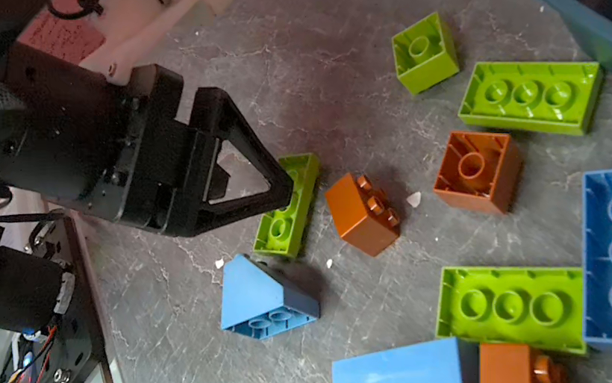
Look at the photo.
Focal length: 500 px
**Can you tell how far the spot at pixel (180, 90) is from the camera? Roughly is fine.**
9 in

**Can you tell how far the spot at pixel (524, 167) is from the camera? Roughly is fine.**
9 in

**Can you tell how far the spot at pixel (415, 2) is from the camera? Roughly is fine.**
13 in

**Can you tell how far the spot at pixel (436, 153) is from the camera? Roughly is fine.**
11 in

